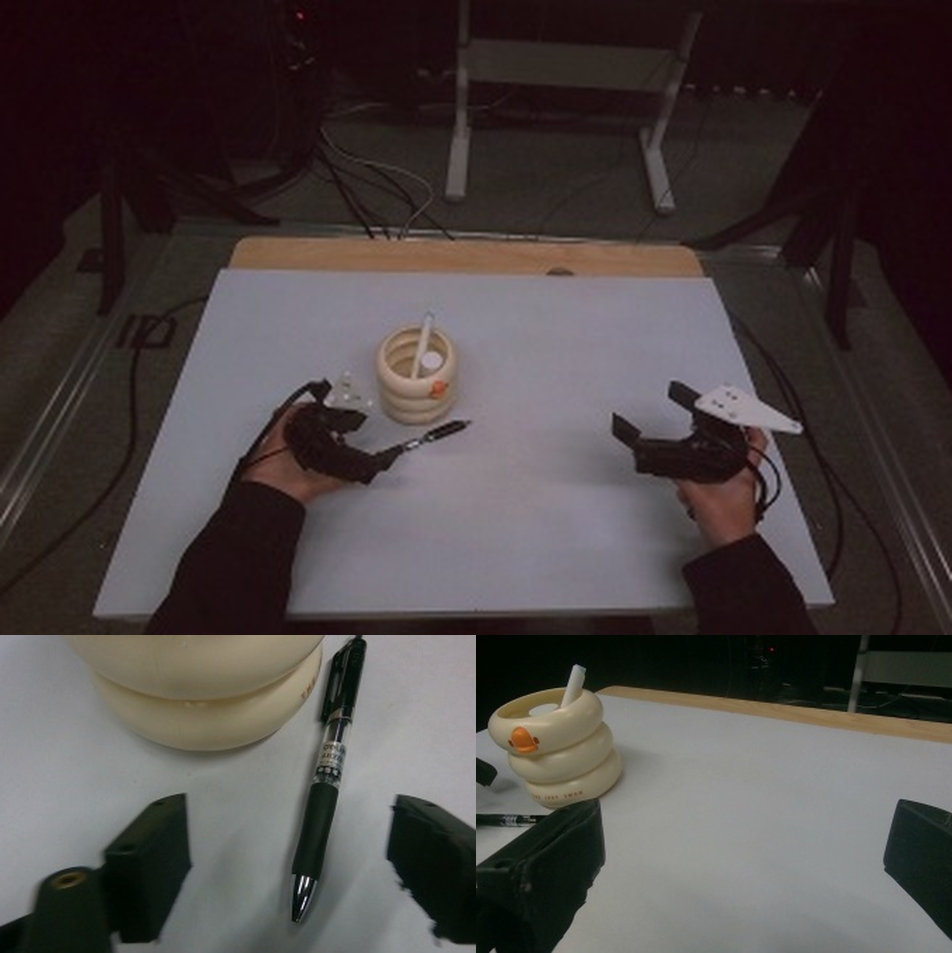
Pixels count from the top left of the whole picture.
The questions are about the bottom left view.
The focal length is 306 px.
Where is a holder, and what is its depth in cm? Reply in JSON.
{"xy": [204, 683], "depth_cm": 9.3}
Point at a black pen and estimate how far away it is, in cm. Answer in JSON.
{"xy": [324, 776], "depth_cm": 12.7}
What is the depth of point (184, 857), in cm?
9.3
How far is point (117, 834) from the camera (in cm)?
12.4
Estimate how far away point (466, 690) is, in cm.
16.0
